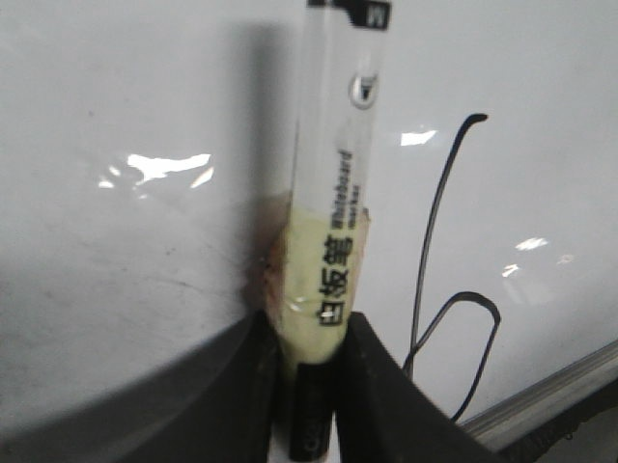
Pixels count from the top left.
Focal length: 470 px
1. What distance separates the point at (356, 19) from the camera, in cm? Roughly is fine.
8 centimetres
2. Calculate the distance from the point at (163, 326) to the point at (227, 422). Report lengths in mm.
44 millimetres
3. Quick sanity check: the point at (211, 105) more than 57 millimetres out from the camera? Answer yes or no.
yes
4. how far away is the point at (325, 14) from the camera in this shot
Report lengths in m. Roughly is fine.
0.08 metres
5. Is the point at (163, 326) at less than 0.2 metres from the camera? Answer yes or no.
yes
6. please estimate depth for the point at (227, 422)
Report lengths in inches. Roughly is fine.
3 inches
